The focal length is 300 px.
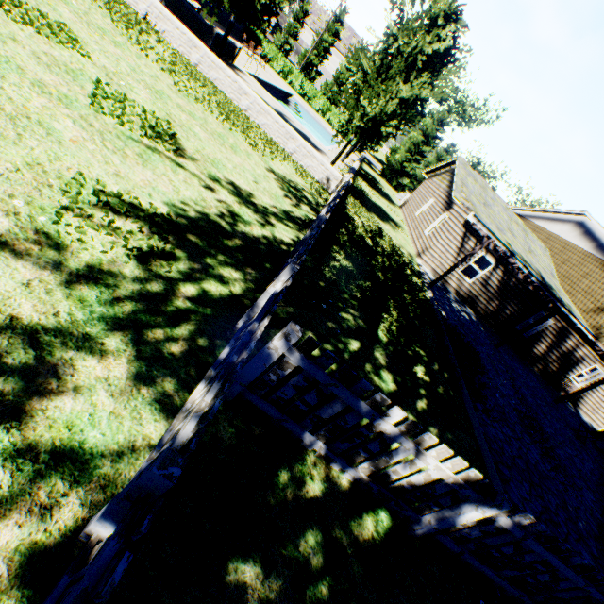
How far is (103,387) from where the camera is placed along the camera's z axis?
262 cm

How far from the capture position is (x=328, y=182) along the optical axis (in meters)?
13.2

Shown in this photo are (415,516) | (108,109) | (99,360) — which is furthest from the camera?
(108,109)

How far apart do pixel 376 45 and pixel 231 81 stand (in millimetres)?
5843

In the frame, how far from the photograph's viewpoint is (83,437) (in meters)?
2.31

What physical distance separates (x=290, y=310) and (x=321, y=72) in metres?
68.8

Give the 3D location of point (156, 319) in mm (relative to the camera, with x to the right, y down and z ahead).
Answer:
(-1646, 197, 3408)

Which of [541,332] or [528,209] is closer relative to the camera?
[541,332]

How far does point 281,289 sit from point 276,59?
4585 cm

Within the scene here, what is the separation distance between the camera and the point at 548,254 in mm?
23500

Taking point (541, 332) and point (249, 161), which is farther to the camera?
point (541, 332)

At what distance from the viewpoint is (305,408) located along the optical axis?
10.5ft

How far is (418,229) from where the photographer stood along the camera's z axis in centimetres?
2030

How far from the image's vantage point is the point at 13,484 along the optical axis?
1.93m

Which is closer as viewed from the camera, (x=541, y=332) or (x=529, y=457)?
(x=529, y=457)

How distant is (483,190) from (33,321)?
2582 centimetres

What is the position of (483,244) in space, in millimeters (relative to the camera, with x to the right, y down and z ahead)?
(7806, -2453, 12977)

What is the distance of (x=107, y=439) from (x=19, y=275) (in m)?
1.74

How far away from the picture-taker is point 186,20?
16047 millimetres

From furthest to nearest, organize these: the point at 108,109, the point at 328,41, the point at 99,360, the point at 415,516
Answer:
1. the point at 328,41
2. the point at 108,109
3. the point at 415,516
4. the point at 99,360

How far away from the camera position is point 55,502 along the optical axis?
1996mm

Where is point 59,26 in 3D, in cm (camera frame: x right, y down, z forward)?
(-529, -601, 660)

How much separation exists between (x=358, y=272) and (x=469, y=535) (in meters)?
6.30
